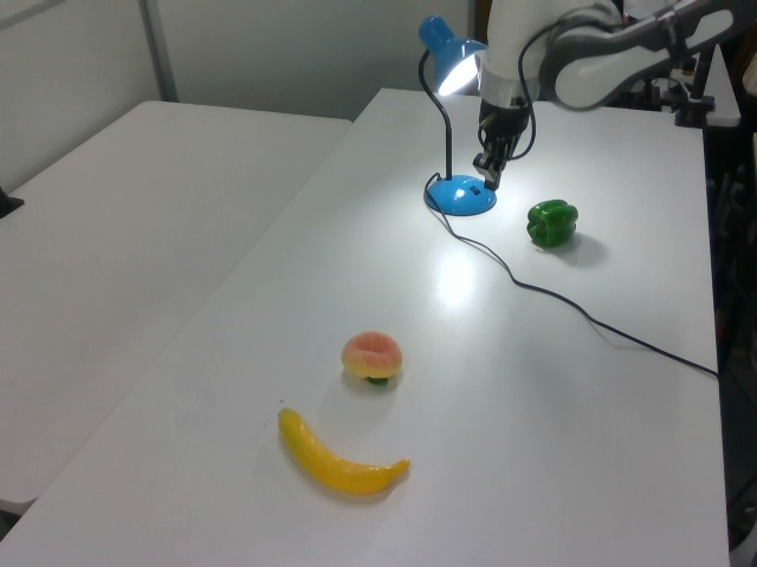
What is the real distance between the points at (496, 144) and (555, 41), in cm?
20.9
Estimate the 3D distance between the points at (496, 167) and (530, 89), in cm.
15.9
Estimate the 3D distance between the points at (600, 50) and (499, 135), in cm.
23.3
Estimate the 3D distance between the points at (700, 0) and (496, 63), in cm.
26.7
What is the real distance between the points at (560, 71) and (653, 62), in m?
0.108
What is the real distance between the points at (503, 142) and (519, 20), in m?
0.210
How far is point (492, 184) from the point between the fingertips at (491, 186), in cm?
2.2
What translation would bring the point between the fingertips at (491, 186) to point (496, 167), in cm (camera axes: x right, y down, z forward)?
-0.1, -2.3, -5.2
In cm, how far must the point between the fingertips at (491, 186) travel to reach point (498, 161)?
7.1
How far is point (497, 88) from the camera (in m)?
1.005
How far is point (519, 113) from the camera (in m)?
1.040
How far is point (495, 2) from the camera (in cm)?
93.8
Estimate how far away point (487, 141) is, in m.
1.084
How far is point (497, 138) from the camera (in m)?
1.074
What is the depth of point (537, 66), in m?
0.988
